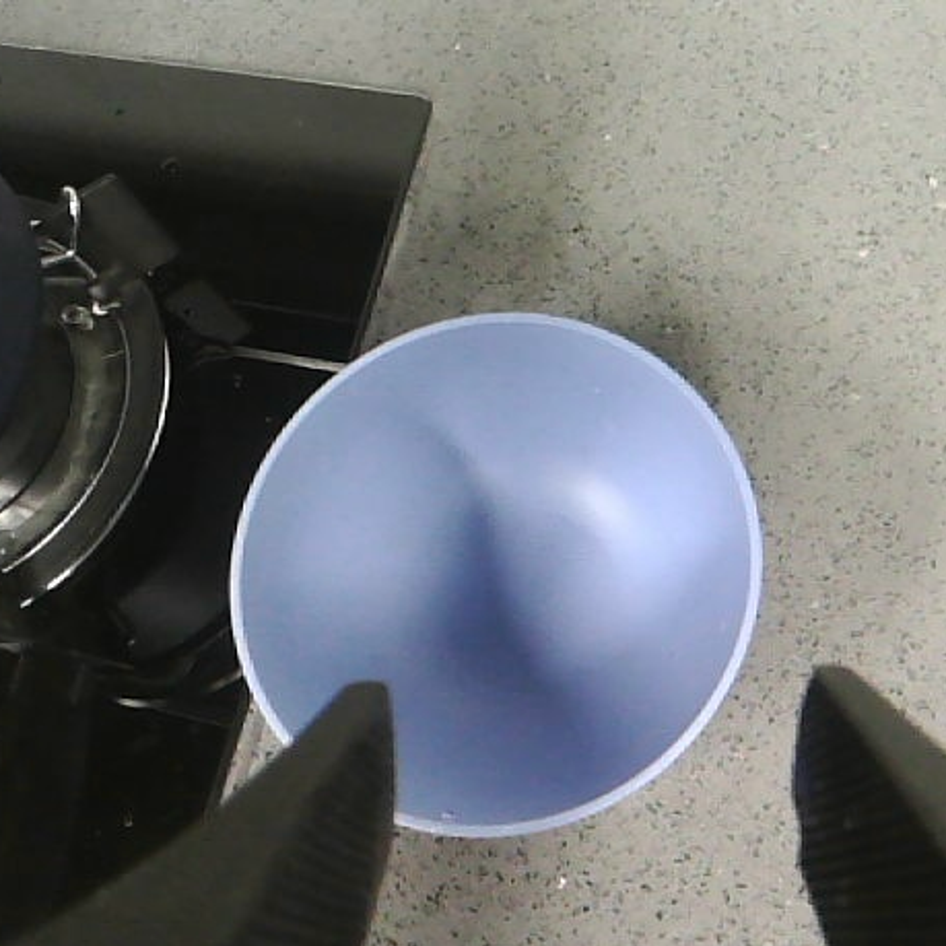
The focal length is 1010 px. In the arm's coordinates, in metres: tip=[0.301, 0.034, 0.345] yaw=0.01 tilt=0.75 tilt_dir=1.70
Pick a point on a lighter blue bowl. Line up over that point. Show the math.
Lighter blue bowl: at (501, 524)
Spot straight below the gripper: (688, 827)
Offset right in the image ≈ -0.057 m
Offset up in the image ≈ 0.100 m
Image right, in the arm's axes = (cos(yaw), sin(yaw)) = (cos(0.01), sin(0.01)) = (1.000, 0.010)
Image up, in the arm's axes = (-sin(yaw), cos(yaw)) = (-0.010, 1.000)
Move = offset right * image right + offset up * image up = -0.057 * (1.000, 0.010) + 0.100 * (-0.010, 1.000) = (-0.058, 0.099) m
Target = tip + move = (0.301, 0.034) + (-0.058, 0.099) = (0.243, 0.133) m
Distance to move = sqrt((-0.058)^2 + 0.099^2) = 0.115 m
Lined up before the move (within 0.02 m)? 0.115 >= 0.02, so no
